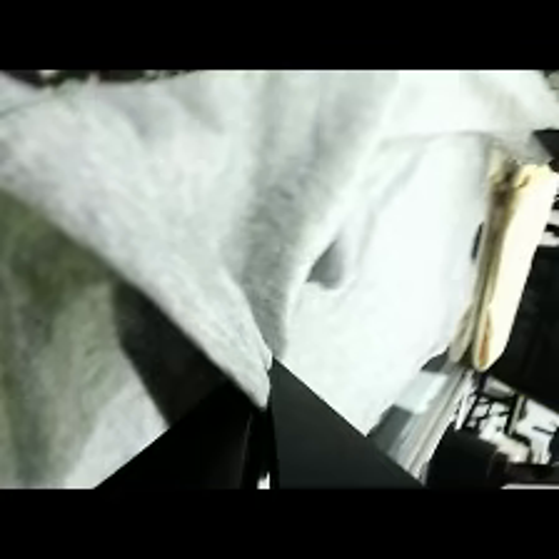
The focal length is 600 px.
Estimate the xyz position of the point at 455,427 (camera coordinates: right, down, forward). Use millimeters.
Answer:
(279, 199, 858)

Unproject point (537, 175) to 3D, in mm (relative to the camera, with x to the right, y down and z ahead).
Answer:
(405, -166, 876)

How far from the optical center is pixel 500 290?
912 mm

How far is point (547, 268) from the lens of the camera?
5.548ft

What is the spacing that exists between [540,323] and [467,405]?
782 mm

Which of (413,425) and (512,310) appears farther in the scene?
(512,310)

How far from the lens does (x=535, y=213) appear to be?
0.913 meters

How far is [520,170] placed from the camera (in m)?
0.833

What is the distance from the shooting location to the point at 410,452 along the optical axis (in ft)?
2.449

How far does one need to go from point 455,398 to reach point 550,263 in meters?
0.989

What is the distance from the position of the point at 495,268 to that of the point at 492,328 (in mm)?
110

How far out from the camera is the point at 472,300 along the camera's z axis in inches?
33.90

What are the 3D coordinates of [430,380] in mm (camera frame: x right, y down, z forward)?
(215, 116, 758)

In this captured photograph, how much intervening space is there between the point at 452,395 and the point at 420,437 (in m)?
0.149

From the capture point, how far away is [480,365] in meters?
0.965

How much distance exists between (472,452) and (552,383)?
0.993m

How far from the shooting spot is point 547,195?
3.058ft

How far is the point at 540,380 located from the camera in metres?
1.661

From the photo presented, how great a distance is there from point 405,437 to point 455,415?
0.777 feet
